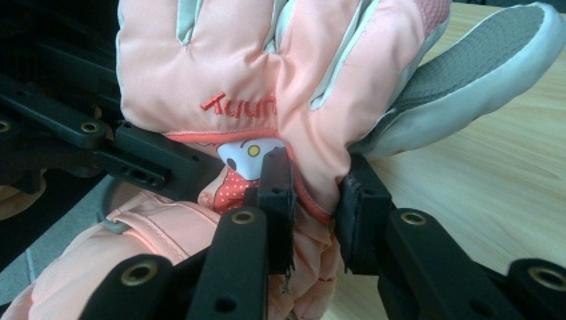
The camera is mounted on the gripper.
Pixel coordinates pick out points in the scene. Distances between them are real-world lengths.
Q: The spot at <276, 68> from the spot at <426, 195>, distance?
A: The distance separating the spot at <276, 68> and the spot at <426, 195> is roughly 23.1 centimeters.
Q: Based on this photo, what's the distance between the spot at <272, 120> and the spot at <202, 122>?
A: The estimated distance from the spot at <202, 122> to the spot at <272, 120> is 2.3 centimeters.
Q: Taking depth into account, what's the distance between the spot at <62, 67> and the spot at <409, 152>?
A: From the spot at <62, 67> to the spot at <409, 152> it is 28.2 centimeters.
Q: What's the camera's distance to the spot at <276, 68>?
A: The estimated depth of the spot at <276, 68> from the camera is 8.8 centimeters.
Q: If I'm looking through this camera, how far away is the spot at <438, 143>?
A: From the lens, the spot at <438, 143> is about 28.7 centimeters away.
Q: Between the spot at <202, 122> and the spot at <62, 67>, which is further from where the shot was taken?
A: When the spot at <62, 67> and the spot at <202, 122> are compared by camera distance, the farther is the spot at <62, 67>.
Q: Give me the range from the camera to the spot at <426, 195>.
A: Seen from the camera, the spot at <426, 195> lies at a depth of 26.6 centimeters.
